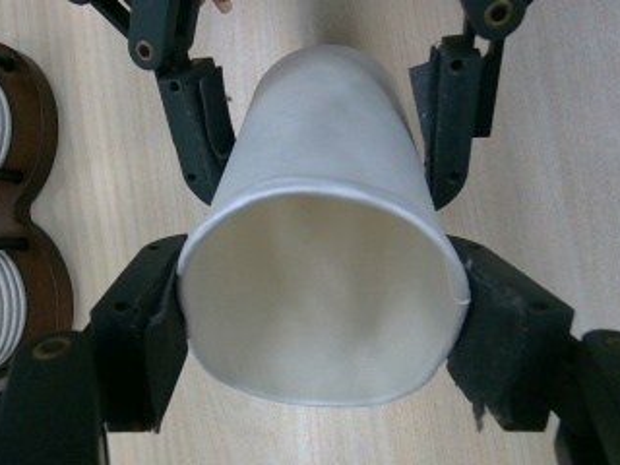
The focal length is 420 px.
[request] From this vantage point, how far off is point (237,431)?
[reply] 7.7 in.
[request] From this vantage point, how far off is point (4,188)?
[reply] 8.6 in.
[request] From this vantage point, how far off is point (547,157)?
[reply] 6.7 in.
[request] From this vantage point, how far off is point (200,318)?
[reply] 3.0 in.
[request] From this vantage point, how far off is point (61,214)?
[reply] 8.8 in.
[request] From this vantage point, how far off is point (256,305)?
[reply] 3.4 in.
